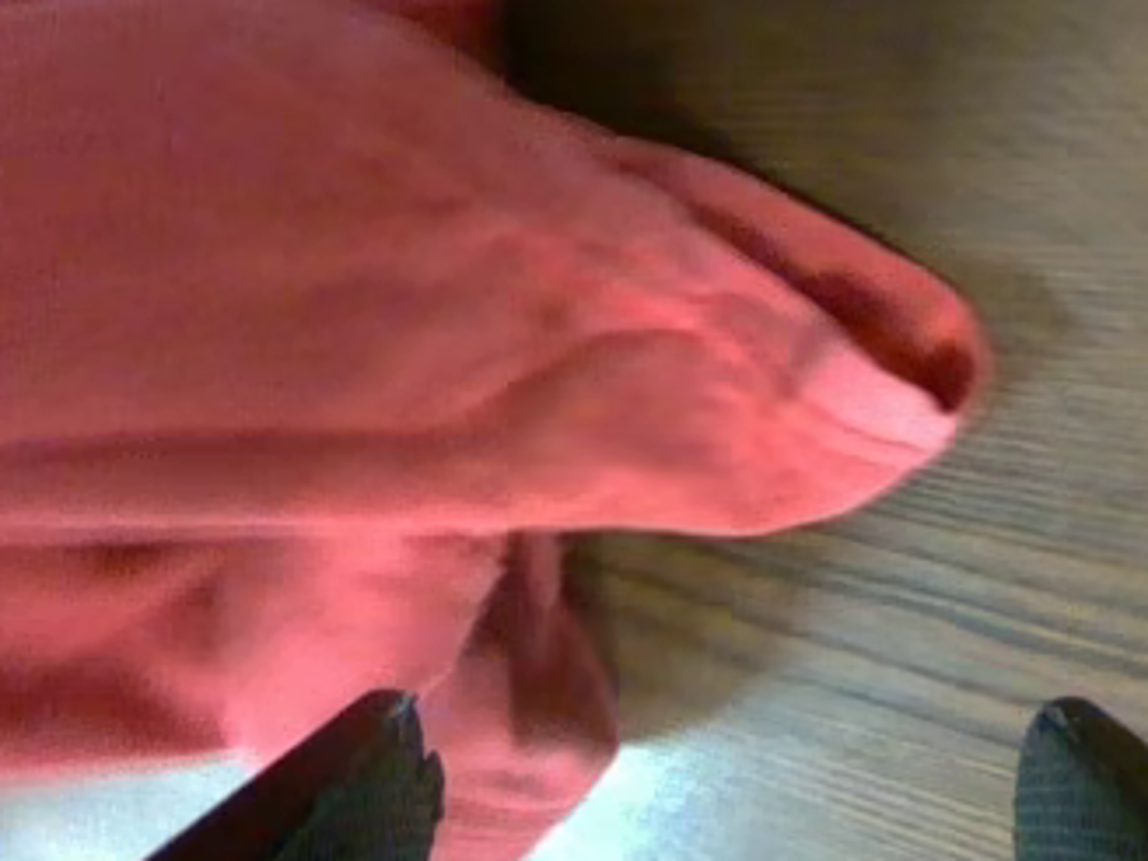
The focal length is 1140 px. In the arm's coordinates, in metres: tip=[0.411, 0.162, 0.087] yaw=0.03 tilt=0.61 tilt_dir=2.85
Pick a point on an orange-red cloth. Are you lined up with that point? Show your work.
Orange-red cloth: at (159, 327)
Where the gripper would land if it went straight down: (1076, 437)
Gap right in the image ≈ -0.093 m
Gap up in the image ≈ 0.022 m
Image right, in the arm's axes = (cos(yaw), sin(yaw)) = (cos(0.03), sin(0.03)) = (1.000, 0.030)
Image up, in the arm's axes = (-sin(yaw), cos(yaw)) = (-0.030, 1.000)
Move = gap right · image right + gap up · image up = -0.093 · (1.000, 0.030) + 0.022 · (-0.030, 1.000) = (-0.094, 0.019) m
Goal = tip + move = (0.411, 0.162) + (-0.094, 0.019) = (0.317, 0.181) m
Distance to move = √((-0.094)² + 0.019²) = 0.096 m
Lined up (within 0.02 m)? 0.096 ≥ 0.02, so no
